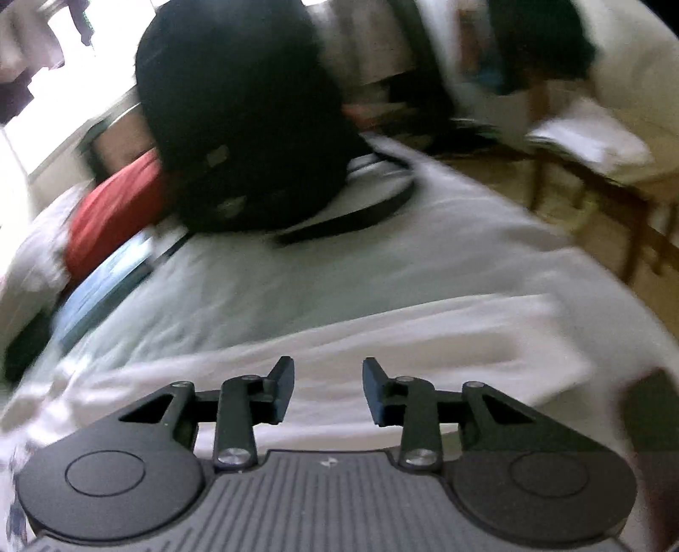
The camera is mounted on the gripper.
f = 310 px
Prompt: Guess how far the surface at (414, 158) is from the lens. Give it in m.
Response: Around 0.43 m.

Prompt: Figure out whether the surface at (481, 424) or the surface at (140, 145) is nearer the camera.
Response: The surface at (481, 424).

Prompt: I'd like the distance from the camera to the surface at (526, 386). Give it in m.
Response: Around 0.16 m.

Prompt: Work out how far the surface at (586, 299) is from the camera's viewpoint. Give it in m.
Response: Around 0.19 m.

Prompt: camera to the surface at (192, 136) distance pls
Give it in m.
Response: Around 0.37 m.

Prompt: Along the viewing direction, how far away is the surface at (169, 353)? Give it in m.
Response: Around 0.29 m.

